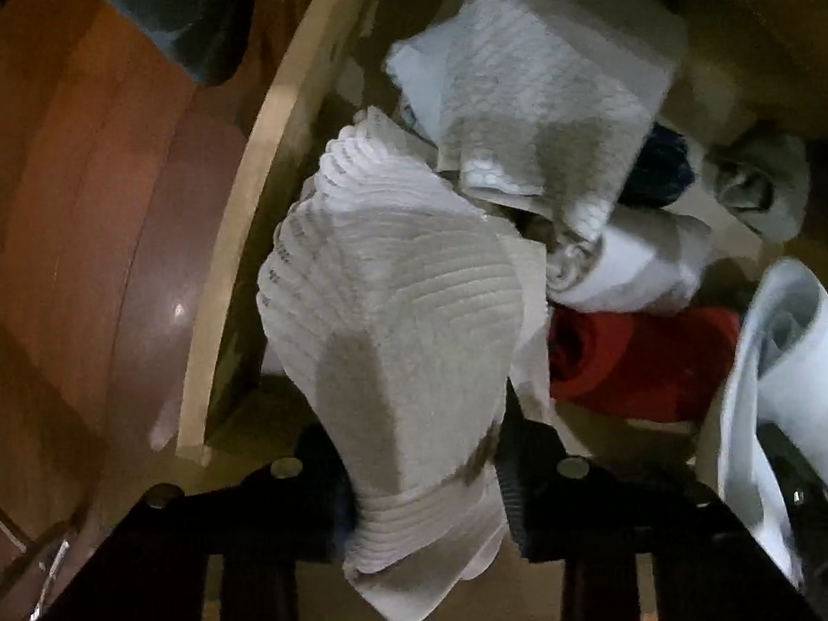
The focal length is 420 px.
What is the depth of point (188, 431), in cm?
11.5
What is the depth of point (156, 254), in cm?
40.4
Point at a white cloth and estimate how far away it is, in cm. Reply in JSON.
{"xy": [418, 402], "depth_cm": 8.8}
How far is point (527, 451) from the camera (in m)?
0.084
